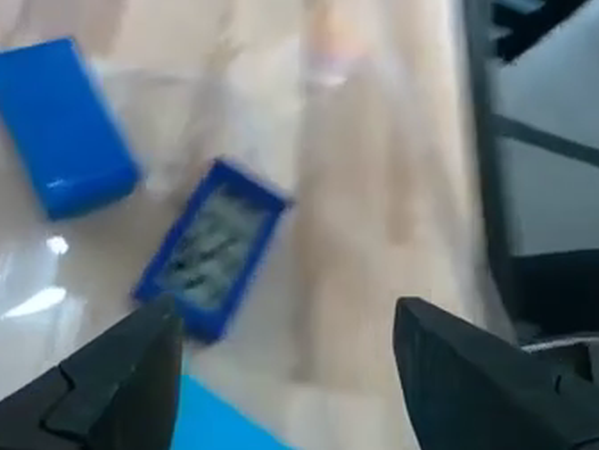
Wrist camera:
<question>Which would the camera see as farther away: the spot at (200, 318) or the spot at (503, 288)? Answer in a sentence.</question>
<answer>Measured from the camera, the farther of the spot at (200, 318) and the spot at (503, 288) is the spot at (503, 288).</answer>
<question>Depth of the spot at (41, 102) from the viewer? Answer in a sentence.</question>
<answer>In this image, the depth of the spot at (41, 102) is roughly 0.198 m.</answer>
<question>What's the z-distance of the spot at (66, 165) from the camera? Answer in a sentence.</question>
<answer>The camera is separated from the spot at (66, 165) by 0.193 m.</answer>
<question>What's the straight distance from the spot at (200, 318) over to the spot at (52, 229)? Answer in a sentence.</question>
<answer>distance from the spot at (200, 318) to the spot at (52, 229) is roughly 0.064 m</answer>
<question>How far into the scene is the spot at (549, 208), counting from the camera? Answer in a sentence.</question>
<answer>Seen from the camera, the spot at (549, 208) lies at a depth of 1.761 m.</answer>
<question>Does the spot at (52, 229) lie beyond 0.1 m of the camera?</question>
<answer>yes</answer>
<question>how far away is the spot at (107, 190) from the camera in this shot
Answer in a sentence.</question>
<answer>The spot at (107, 190) has a depth from the camera of 0.198 m.</answer>
